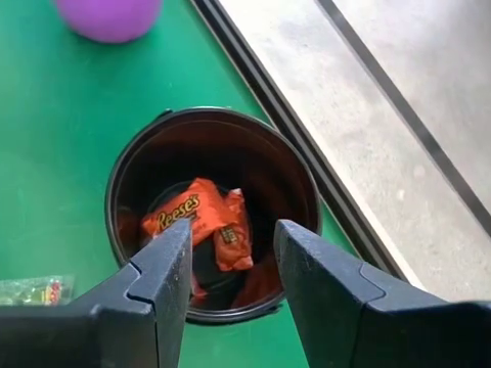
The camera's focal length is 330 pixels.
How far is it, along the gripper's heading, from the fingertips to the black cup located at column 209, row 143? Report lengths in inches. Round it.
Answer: ~7 in.
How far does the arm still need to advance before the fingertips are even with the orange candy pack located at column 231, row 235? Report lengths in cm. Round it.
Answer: ~18 cm.
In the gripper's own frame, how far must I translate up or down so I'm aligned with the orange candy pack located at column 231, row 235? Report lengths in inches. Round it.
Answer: Down by 4 in.
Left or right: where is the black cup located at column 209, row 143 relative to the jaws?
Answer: Left.
